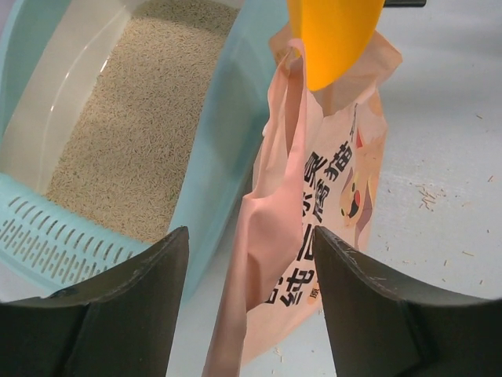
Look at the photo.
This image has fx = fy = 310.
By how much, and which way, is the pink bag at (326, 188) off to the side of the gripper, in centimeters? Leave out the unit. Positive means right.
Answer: +5.5
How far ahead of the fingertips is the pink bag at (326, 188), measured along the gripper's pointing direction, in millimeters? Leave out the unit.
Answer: 60
